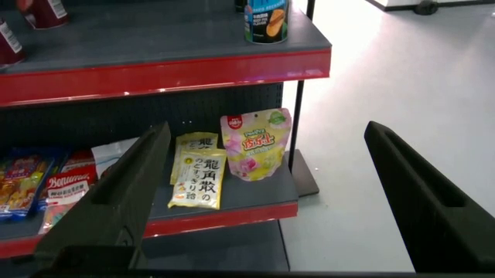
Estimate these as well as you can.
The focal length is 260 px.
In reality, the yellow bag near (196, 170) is five inches wide.
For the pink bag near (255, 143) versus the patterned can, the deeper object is the pink bag.
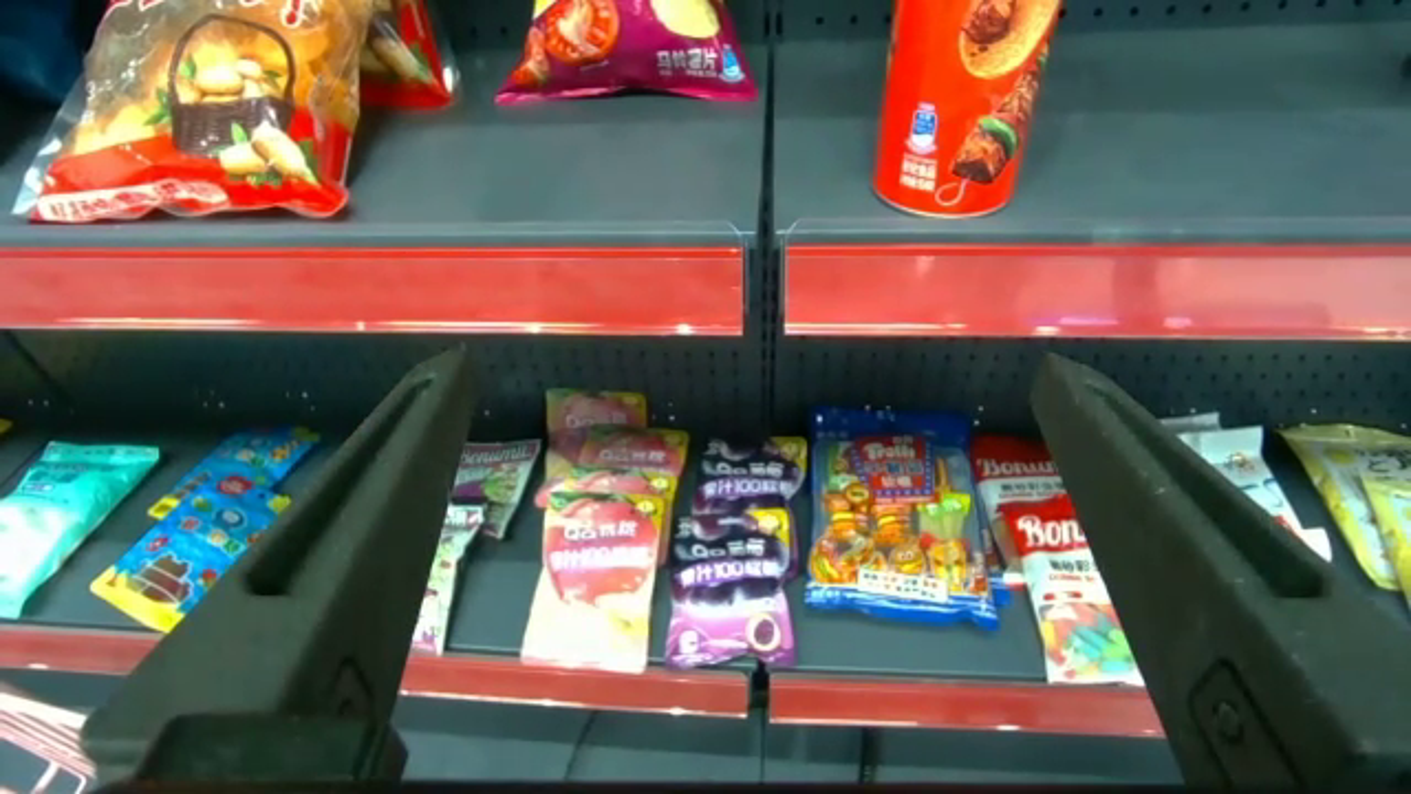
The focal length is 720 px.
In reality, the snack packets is five inches wide.
